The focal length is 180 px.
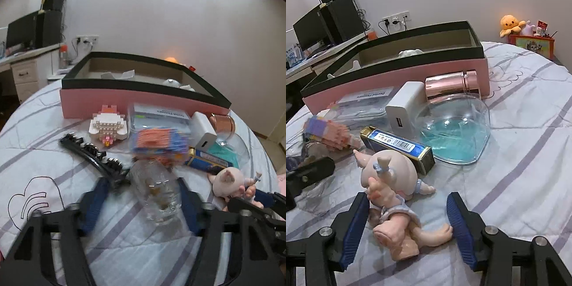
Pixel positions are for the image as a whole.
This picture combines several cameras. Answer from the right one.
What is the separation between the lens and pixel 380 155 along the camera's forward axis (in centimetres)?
11.4

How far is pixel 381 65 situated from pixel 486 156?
155mm

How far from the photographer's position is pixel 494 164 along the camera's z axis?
13.1cm

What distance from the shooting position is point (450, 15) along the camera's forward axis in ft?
3.63

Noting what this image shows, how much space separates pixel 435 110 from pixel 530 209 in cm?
11.8

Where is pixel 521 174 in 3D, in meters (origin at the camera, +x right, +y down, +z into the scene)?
(0.068, 0.022, 0.118)

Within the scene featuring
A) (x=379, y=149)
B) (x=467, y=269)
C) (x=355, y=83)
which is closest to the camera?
(x=467, y=269)

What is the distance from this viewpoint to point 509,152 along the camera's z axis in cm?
13.5

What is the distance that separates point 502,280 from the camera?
0.05m

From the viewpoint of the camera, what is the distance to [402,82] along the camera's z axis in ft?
0.67

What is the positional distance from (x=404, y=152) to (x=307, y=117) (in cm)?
25.7

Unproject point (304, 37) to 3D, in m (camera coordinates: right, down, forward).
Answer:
(-1.201, -1.099, 1.266)

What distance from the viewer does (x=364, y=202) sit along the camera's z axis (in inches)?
3.87

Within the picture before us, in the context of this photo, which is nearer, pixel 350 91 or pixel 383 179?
pixel 383 179

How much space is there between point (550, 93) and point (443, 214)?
0.615ft

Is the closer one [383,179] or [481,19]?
[383,179]

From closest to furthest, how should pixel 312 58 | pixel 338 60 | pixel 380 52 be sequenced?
pixel 338 60, pixel 380 52, pixel 312 58

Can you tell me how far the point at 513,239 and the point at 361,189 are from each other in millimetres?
119

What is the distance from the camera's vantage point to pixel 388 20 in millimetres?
1223

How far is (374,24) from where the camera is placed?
1.27 m

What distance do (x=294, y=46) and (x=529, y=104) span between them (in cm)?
248.4

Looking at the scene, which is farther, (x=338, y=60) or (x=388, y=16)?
(x=388, y=16)

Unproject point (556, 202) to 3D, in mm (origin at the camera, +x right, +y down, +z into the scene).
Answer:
(88, 37, 94)
